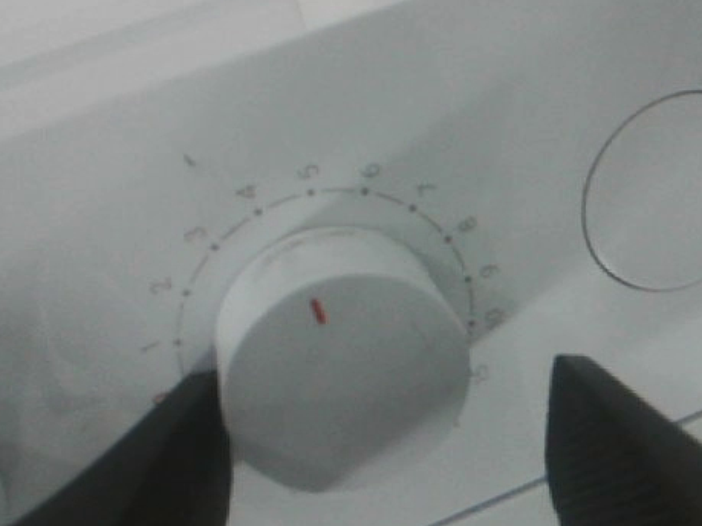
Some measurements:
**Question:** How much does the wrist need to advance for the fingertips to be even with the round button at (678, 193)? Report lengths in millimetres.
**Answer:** about 21 mm

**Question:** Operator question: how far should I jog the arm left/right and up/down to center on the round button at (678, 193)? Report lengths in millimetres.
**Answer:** 53 mm to the right / 30 mm up

